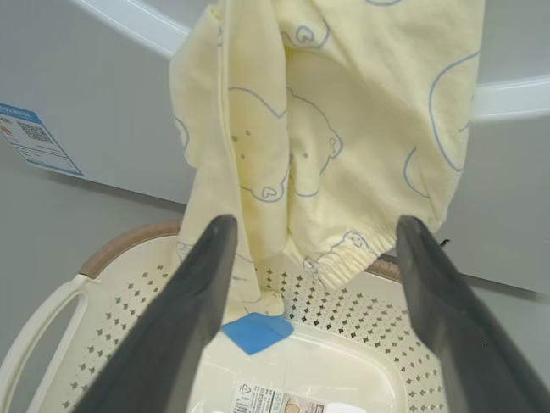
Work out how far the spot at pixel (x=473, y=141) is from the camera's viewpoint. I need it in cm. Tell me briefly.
Approximately 23.8 cm.
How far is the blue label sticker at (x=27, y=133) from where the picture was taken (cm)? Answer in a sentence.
It's about 39.1 cm away.
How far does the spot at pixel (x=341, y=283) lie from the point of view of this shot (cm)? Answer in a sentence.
The depth is 28.1 cm.
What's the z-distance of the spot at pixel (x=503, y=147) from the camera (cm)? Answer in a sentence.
I'd estimate 23.6 cm.
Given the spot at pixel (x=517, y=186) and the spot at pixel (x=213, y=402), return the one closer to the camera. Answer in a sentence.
I'd say the spot at pixel (x=517, y=186).
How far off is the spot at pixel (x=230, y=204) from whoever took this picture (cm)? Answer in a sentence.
The spot at pixel (x=230, y=204) sits about 25.1 cm away.
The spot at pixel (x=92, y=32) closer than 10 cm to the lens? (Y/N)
N.
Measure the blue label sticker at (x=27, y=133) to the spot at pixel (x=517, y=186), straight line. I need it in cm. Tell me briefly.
41.0 cm or so.
